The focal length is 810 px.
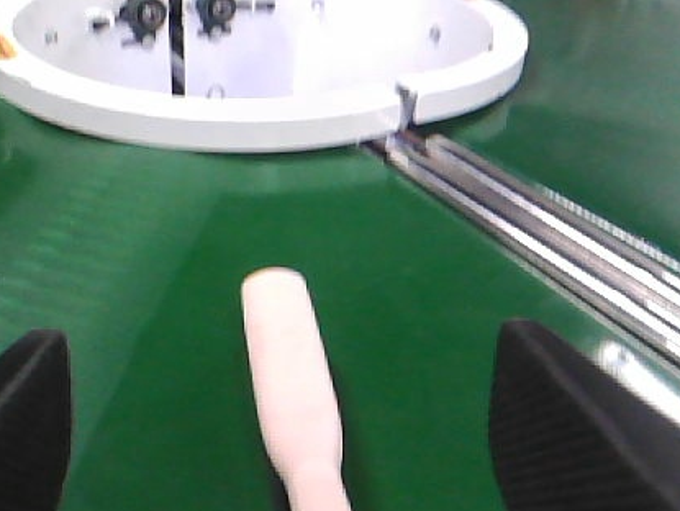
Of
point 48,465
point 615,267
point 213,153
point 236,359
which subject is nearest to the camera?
point 48,465

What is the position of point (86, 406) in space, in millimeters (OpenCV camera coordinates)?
(-140, 83, 451)

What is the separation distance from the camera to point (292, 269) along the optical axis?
57.9 centimetres

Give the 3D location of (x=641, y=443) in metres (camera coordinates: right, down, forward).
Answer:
(0.031, 0.019, 0.089)

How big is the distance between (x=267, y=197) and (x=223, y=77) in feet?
2.118

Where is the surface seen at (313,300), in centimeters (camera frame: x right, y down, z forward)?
(-1.8, 3.0, 55.1)

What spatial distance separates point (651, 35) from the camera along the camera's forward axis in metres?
1.120

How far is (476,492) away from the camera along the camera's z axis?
0.431 m

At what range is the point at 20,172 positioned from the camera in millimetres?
657

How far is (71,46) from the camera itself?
40.23 inches

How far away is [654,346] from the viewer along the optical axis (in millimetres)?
544

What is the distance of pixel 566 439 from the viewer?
10.1 centimetres

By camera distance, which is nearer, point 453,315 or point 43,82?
point 453,315

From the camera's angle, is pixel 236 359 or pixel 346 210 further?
pixel 346 210

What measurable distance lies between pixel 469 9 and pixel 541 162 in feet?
1.222

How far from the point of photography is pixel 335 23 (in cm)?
120.7

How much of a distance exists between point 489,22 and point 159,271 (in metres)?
0.598

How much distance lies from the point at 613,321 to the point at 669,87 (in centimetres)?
49.0

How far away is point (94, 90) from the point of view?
0.711m

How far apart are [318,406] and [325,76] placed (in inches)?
36.42

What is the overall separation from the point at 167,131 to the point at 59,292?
216 millimetres

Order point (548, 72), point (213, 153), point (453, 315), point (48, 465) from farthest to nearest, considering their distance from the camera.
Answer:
point (548, 72), point (213, 153), point (453, 315), point (48, 465)
